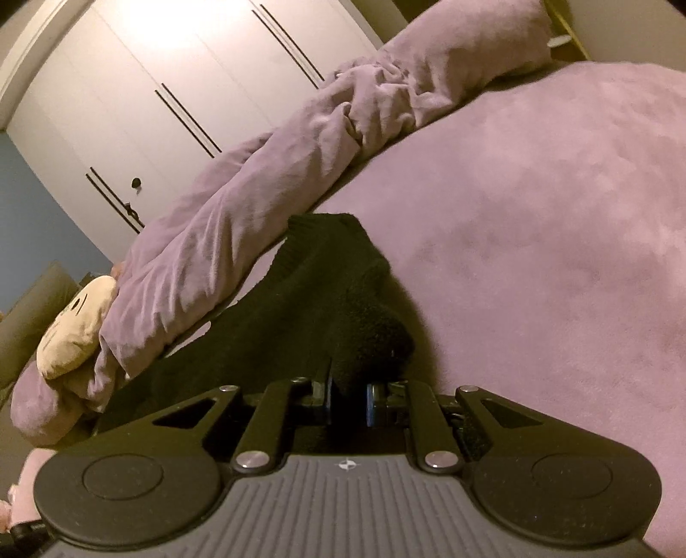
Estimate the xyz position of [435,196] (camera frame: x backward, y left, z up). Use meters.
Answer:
(-0.317, -0.092, 0.099)

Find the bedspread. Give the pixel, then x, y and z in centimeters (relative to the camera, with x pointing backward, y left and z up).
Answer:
(557, 214), at (-19.4, -15.2, 5.6)

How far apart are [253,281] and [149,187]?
6.465ft

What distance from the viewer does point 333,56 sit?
1.56m

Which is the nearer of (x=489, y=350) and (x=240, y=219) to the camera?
(x=489, y=350)

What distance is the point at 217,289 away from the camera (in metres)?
0.53

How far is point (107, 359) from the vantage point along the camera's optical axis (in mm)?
536

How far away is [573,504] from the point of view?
0.04 meters

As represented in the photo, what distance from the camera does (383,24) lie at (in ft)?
6.45

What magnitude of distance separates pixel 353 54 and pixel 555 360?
204.0 cm

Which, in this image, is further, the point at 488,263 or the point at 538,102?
the point at 538,102

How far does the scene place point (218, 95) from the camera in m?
1.61

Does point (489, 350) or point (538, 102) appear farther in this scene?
point (538, 102)

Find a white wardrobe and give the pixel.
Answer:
[149,85]

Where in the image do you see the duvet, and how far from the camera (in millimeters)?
(240, 222), 508 millimeters

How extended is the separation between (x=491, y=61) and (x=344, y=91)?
0.26 metres

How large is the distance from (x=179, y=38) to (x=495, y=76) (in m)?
2.01

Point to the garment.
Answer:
[325, 282]

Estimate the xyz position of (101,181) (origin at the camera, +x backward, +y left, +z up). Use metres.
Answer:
(-1.759, 1.777, 0.811)

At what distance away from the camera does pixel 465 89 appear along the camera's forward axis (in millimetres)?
426

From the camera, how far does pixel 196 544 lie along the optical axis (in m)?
0.03
